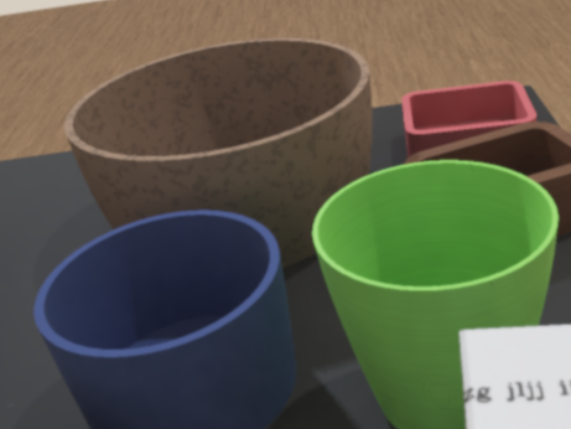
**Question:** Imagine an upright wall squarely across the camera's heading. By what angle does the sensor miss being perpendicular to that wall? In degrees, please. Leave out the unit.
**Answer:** 60

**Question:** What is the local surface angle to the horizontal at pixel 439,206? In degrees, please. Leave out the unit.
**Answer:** 83

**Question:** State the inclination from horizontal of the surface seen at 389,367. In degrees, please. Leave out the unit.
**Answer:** 79

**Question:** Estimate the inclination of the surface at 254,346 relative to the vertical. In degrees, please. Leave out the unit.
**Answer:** 3

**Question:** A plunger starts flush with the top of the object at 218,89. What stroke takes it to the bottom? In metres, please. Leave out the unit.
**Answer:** 0.06

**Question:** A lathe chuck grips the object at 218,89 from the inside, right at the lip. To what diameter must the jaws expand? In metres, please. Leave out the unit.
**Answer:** 0.14

